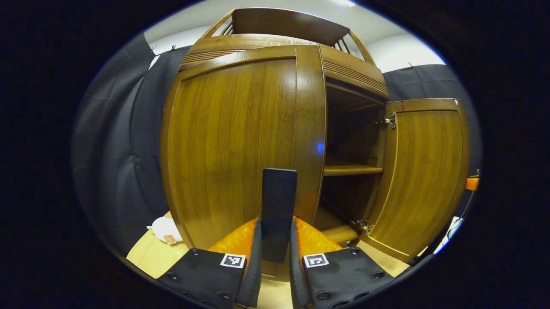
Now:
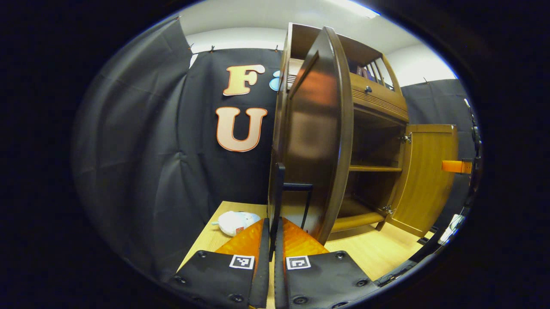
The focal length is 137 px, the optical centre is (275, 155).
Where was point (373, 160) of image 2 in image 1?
[343, 156]
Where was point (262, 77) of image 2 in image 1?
hidden
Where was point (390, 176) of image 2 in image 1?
[367, 178]
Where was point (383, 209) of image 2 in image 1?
[357, 223]
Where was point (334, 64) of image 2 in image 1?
moved
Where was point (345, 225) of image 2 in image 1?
hidden
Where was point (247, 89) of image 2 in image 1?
hidden
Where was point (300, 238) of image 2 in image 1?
on the gripper
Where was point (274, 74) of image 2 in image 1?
hidden
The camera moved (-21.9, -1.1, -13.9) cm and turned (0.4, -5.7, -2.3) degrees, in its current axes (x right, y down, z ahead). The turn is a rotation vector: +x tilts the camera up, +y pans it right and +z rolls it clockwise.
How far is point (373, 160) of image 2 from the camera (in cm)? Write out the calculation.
Same point in image 1: (343, 156)
Lens distortion: too large to triangulate
Depth ≈ 63.8 cm
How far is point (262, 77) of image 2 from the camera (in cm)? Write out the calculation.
Same point in image 1: hidden, so can't triangulate
Depth ≈ 82.3 cm
